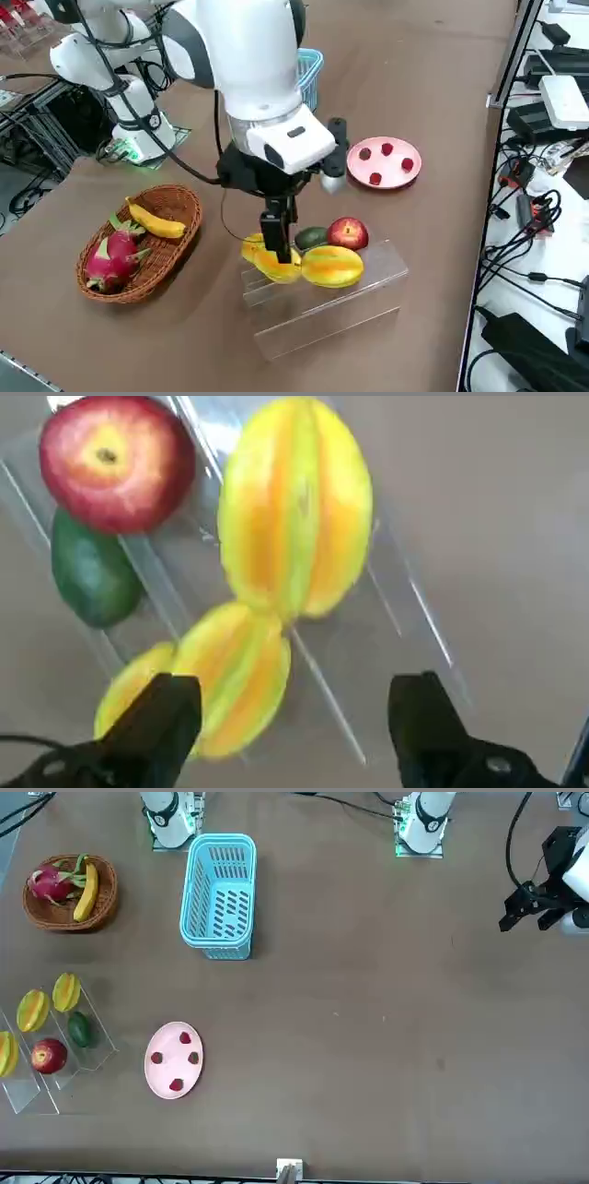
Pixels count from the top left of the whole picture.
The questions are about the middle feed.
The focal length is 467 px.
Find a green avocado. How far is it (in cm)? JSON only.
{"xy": [94, 568], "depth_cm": 31.2}
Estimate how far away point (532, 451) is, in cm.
42.4
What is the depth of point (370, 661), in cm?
43.1
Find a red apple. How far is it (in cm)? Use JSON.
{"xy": [116, 458], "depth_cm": 23.4}
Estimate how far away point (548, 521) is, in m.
0.435
